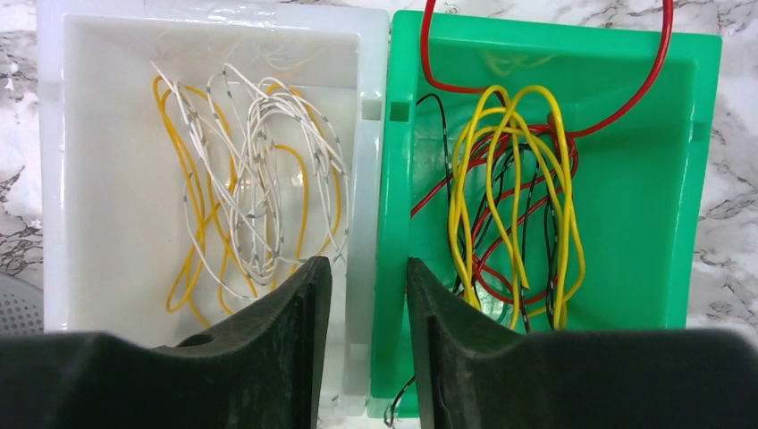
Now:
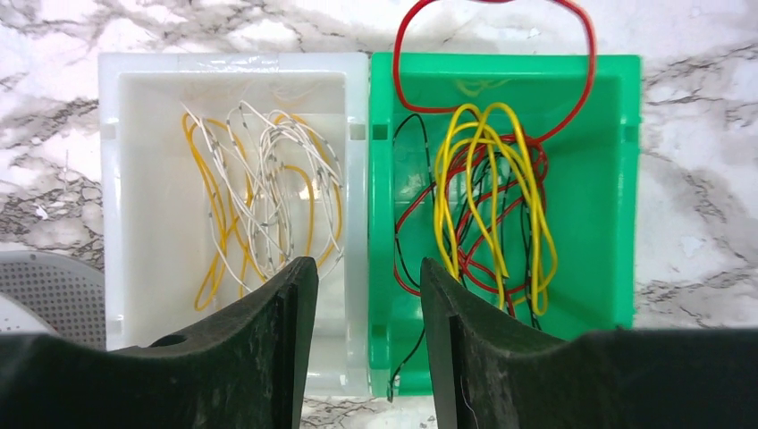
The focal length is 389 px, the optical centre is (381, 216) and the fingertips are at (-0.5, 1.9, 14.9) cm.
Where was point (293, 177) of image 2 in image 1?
[286, 159]
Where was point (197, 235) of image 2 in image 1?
[168, 222]
